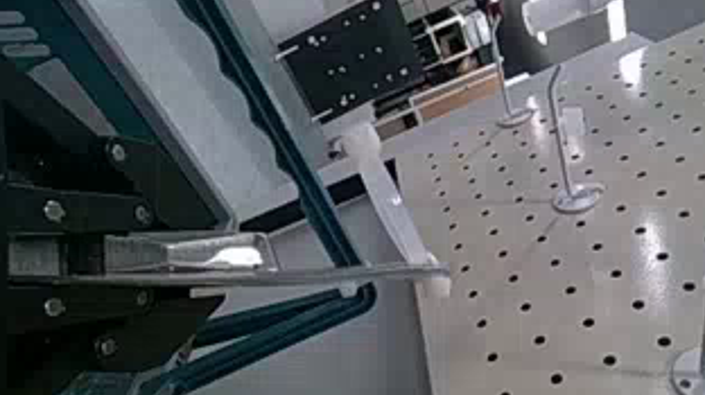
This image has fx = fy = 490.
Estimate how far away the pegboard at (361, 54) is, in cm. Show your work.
True size ≈ 113.0 cm
Endpoints: (301, 85), (408, 31)
Size in the image = √((408 - 301)² + (85 - 31)²) = 120 px
Depth = focal length × true size / size in the image = 490 × 113.0 / 120 = 461.4 cm
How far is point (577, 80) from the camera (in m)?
0.519
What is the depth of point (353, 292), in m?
0.228
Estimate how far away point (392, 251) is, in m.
0.461
